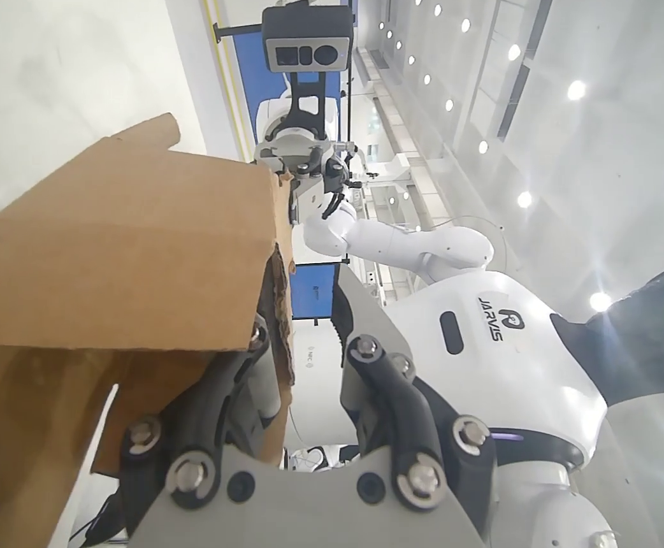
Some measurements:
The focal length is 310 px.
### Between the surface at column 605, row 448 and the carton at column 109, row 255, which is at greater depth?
the surface at column 605, row 448

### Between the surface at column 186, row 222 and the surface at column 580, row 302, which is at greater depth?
the surface at column 580, row 302

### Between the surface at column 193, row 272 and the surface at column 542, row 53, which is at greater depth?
the surface at column 542, row 53

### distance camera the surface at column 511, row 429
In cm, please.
37.3 centimetres

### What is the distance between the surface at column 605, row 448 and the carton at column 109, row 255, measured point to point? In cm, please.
555.5 centimetres

